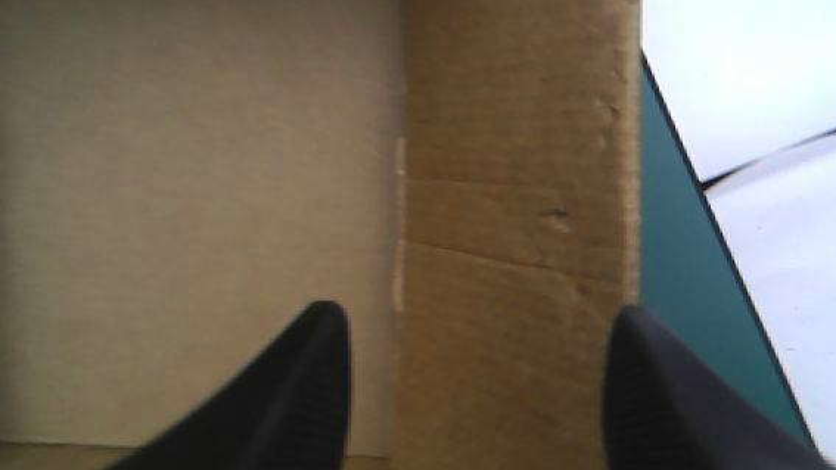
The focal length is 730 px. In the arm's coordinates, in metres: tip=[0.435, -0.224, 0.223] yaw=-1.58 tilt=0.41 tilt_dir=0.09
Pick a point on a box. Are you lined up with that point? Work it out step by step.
Box: pixel (217, 28)
Going straight down, the gripper lands at: (489, 264)
Offset right in the image ~ -0.107 m
Offset up in the image ~ 0.090 m
Image right, in the arm's axes = (cos(yaw), sin(yaw)) = (cos(-1.58), sin(-1.58)) = (-0.009, -1.000)
Image up, in the arm's axes = (-sin(yaw), cos(yaw)) = (1.000, -0.009)
Move = offset right * image right + offset up * image up = -0.107 * (-0.009, -1.000) + 0.090 * (1.000, -0.009) = (0.091, 0.106) m
Target = tip + move = (0.435, -0.224) + (0.091, 0.106) = (0.526, -0.118) m
Length of the move = sqrt(0.091**2 + 0.106**2) = 0.140 m
Lined up (within 0.02 m)? 0.140 >= 0.02, so no
